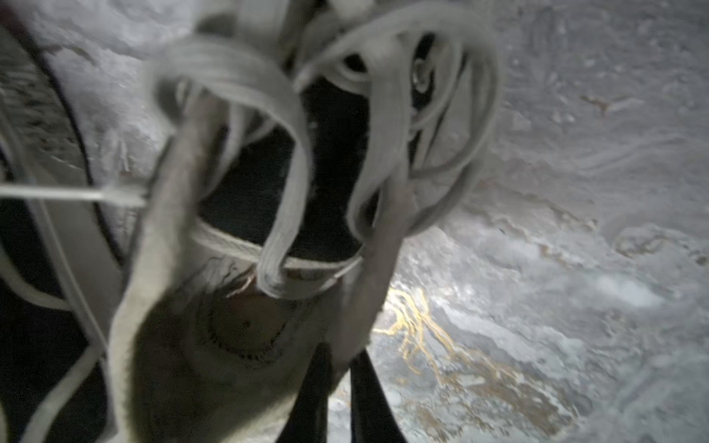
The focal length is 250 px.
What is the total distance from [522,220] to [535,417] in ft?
0.404

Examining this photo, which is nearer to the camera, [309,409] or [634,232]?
[309,409]

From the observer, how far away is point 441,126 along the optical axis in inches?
5.05

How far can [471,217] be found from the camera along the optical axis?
0.449ft

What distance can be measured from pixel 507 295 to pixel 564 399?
0.251 feet

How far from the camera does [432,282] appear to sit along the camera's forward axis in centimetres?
14.7

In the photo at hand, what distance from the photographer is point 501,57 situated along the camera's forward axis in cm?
11.9

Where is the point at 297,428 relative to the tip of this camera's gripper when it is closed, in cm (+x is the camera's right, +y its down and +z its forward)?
(-1.1, -0.4, -3.7)

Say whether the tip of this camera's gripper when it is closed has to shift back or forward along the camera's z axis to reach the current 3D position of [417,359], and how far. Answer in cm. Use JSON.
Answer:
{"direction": "forward", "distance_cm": 6.4}

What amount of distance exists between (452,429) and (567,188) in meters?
0.159

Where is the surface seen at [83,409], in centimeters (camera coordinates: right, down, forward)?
(-13.9, 9.7, 13.3)

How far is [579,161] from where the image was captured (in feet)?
0.412

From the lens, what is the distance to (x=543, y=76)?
0.120 metres

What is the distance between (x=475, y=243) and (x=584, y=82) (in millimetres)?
87

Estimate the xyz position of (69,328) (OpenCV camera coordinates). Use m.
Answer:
(-0.147, 0.056, 0.133)

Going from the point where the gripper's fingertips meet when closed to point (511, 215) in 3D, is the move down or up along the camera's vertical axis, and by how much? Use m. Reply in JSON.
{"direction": "up", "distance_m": 0.052}

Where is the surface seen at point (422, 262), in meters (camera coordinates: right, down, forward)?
(0.047, 0.025, 0.145)

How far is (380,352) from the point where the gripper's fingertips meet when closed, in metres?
0.076

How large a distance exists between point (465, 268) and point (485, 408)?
0.093m

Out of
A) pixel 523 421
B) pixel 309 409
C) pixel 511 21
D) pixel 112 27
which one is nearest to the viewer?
pixel 309 409

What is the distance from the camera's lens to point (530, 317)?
145 mm

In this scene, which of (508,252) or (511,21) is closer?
(511,21)

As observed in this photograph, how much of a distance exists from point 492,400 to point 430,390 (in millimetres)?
40

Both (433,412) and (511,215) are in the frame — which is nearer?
(511,215)

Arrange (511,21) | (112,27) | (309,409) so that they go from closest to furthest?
1. (309,409)
2. (511,21)
3. (112,27)

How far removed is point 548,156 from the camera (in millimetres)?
127

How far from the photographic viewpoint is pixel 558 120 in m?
0.123
